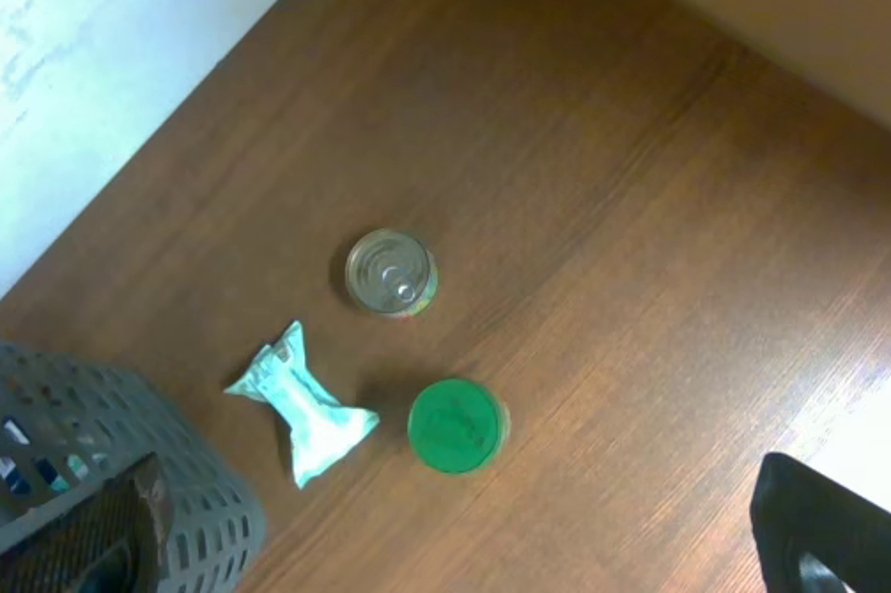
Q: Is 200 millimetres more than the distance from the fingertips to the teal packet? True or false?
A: false
